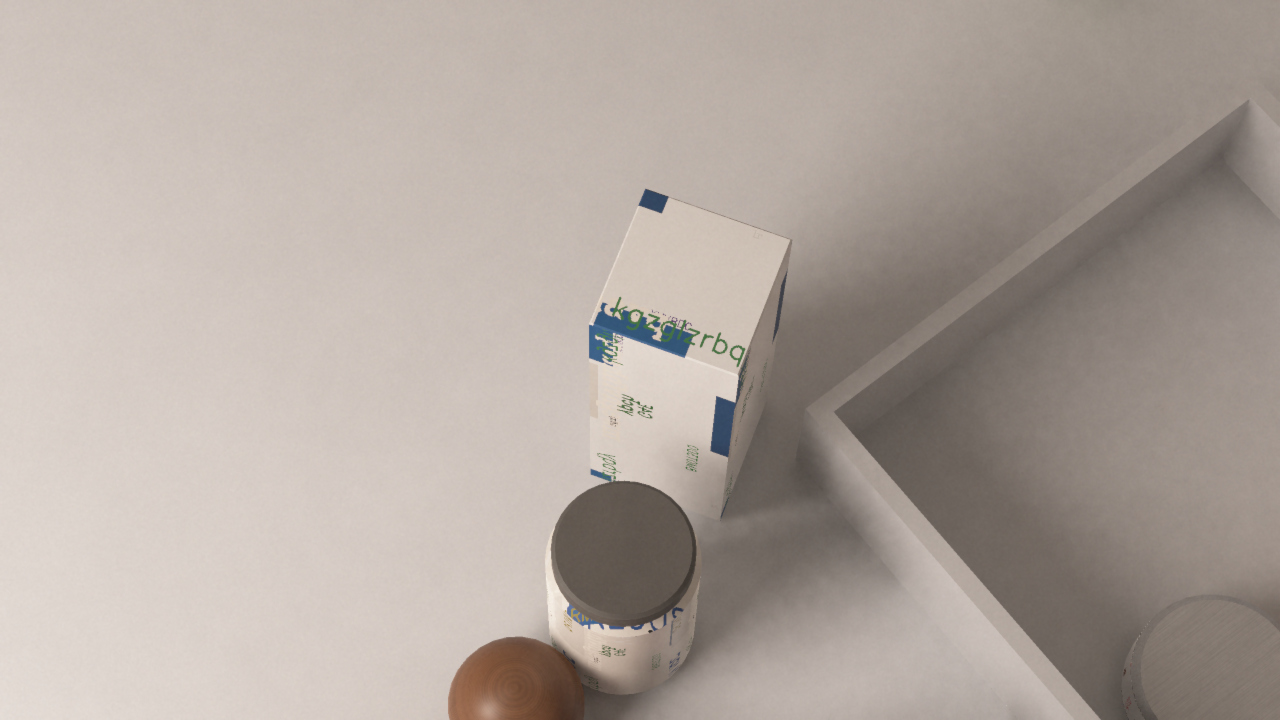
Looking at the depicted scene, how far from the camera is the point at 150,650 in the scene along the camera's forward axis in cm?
138.1

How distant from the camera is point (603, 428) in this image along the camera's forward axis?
1.346 metres

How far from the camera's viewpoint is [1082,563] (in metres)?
1.401

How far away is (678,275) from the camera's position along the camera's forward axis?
1.237 meters

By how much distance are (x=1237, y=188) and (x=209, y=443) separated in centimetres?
56.3

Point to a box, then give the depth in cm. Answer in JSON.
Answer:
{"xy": [684, 351], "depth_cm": 122.3}

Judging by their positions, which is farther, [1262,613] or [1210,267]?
[1210,267]

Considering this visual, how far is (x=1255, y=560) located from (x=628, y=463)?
324 mm

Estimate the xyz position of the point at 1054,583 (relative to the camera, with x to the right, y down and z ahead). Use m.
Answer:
(0.210, 0.113, 1.397)

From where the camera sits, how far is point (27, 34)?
150.8 centimetres

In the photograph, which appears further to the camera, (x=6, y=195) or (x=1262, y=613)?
(x=6, y=195)

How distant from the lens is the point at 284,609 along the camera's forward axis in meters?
1.389

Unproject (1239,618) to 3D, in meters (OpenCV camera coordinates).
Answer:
(0.295, 0.127, 1.355)

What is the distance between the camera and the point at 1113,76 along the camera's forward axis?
1.507 meters

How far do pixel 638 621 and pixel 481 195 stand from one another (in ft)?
1.017

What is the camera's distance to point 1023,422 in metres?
1.429

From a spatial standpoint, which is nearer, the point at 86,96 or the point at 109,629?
the point at 109,629

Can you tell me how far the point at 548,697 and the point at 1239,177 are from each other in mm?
480
